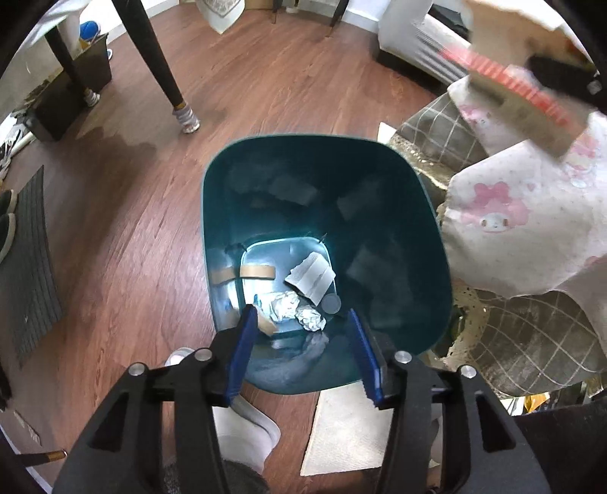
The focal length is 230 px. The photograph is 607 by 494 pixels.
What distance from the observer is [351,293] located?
0.416 meters

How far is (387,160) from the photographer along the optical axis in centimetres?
23.9

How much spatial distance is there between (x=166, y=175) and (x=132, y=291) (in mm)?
269

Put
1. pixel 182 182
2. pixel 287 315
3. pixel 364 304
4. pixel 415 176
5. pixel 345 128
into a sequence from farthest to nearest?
pixel 345 128
pixel 182 182
pixel 287 315
pixel 364 304
pixel 415 176

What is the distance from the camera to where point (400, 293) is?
283mm

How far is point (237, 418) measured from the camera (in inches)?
13.62

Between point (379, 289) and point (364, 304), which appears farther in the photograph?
point (364, 304)

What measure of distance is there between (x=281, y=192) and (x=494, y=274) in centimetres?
26.7

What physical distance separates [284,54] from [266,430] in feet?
3.806

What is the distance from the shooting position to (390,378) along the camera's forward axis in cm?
6.8

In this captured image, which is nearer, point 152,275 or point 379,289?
point 379,289

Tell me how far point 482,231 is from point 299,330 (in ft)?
1.143

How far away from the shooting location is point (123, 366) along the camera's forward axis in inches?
13.10

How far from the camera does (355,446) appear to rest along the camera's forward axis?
0.373m

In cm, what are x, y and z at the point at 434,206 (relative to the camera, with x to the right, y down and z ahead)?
(19.4, -6.6, 29.4)

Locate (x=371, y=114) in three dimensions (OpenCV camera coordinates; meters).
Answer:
(0.229, -0.449, 0.642)

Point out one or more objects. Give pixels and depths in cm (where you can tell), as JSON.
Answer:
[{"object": "teal trash bin", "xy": [410, 212], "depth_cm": 24.9}, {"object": "cartoon-print cover", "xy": [524, 212]}]

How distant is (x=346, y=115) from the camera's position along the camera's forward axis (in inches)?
24.14
